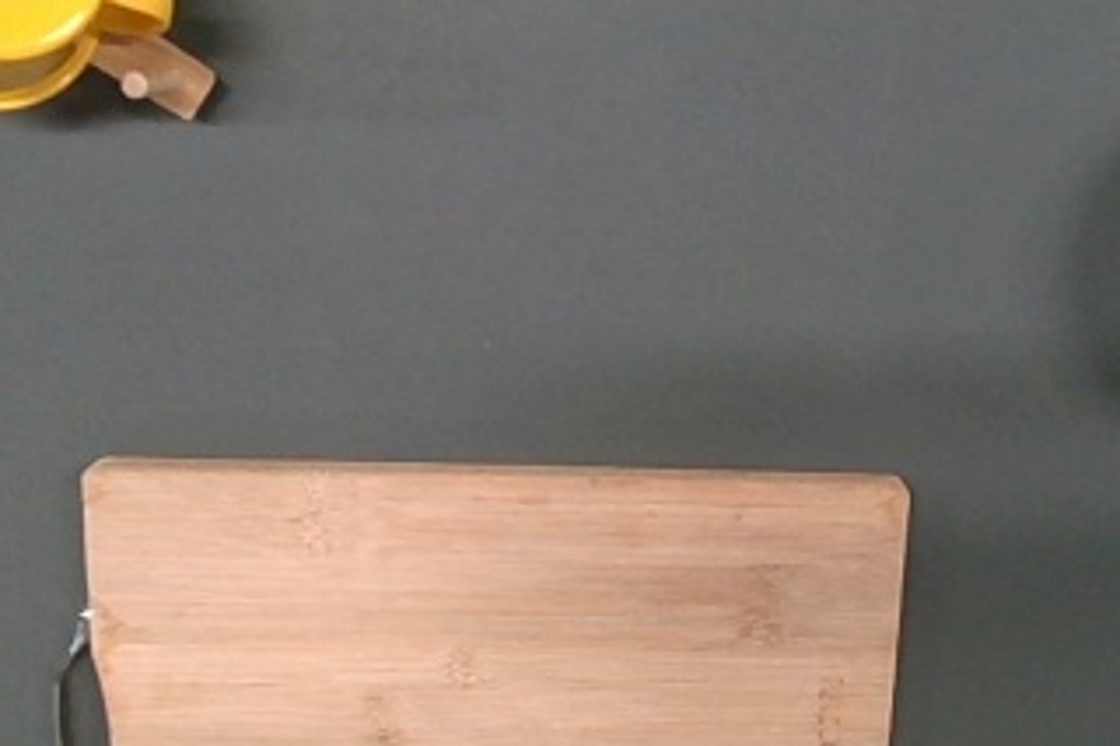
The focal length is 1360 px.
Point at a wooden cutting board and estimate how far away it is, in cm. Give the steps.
Position in the image: (463, 723)
Edge pixels: (108, 723), (885, 739)
Span in the image = sqrt((885 - 108)**2 + (739 - 723)**2) = 777 px
Physical span ~ 32.6 cm
Depth = focal length * physical span / span in the image = 1360 * 32.6 / 777 = 57.1 cm
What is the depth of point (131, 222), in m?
0.53
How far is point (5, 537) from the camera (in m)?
0.55
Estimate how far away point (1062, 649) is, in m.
0.58
